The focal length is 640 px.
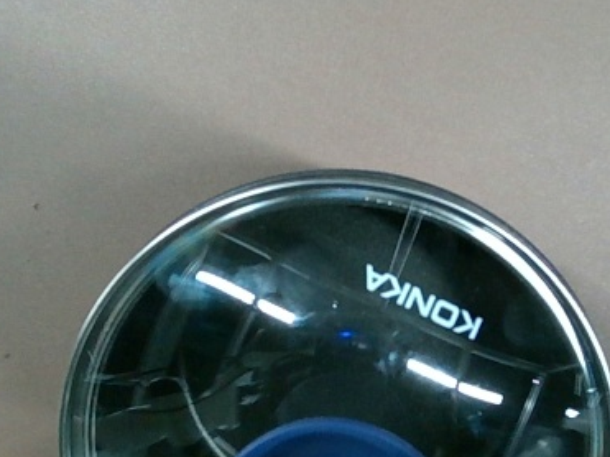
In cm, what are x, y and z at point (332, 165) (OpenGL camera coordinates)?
(1.2, 2.6, -26.6)

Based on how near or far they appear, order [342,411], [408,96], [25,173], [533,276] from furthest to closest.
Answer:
[25,173], [408,96], [342,411], [533,276]

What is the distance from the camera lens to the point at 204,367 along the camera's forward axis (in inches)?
8.19

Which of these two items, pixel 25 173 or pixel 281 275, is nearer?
pixel 281 275

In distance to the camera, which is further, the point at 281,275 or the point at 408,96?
the point at 408,96

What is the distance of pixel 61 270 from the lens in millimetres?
283

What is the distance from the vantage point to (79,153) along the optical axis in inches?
10.90

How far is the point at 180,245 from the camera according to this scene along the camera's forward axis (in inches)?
7.59

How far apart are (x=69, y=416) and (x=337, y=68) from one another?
6.35 inches

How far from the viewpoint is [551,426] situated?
189mm

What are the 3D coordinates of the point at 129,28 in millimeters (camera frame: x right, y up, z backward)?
(-69, 78, -270)

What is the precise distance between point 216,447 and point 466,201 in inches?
4.45

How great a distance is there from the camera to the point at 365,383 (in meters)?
0.205

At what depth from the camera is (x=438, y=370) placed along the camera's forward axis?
0.200m

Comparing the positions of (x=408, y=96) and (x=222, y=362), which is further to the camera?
(x=408, y=96)

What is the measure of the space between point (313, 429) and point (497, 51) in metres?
0.174

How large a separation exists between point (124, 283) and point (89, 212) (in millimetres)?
97

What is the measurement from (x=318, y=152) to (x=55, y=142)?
0.354 feet

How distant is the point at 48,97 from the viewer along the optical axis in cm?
27.6

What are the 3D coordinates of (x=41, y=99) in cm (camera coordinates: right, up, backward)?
(-10.5, 5.1, -27.6)

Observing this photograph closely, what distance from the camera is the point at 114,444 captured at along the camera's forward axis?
0.204m

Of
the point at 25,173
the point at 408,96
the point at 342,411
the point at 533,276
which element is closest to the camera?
the point at 533,276

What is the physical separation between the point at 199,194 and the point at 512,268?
0.455 ft
